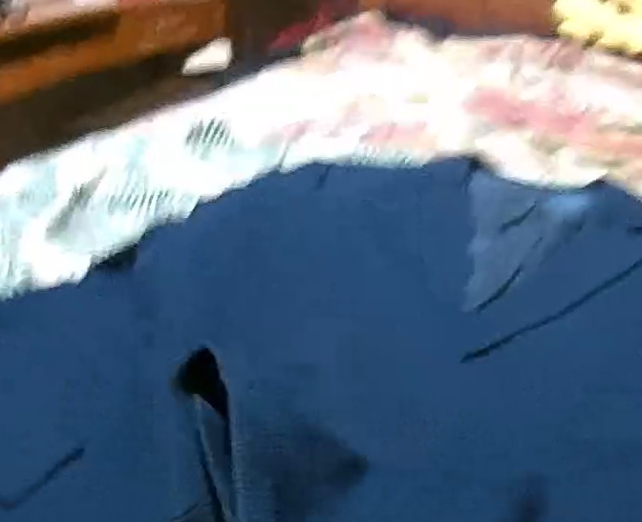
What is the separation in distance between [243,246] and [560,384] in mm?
200

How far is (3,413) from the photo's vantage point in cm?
23.0

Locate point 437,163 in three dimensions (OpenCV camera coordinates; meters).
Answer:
(0.110, -0.096, 0.551)

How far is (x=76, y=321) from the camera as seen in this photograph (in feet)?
0.989

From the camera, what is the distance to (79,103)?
5.007 ft

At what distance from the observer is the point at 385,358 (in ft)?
0.911

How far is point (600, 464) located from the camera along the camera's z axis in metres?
0.207

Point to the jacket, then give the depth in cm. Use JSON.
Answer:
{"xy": [467, 404], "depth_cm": 24.8}

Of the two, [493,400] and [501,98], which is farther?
[501,98]

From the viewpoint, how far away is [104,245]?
452 mm

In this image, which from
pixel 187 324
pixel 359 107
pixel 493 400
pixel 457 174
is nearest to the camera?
pixel 493 400

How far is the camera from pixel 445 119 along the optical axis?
2.740 feet

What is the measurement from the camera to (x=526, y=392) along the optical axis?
10.12 inches

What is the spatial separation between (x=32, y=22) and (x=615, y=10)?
4.977ft

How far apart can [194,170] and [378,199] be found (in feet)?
0.740

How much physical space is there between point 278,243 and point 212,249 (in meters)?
0.041

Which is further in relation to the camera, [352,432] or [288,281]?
[288,281]

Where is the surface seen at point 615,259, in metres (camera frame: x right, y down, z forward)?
(0.210, -0.012, 0.387)
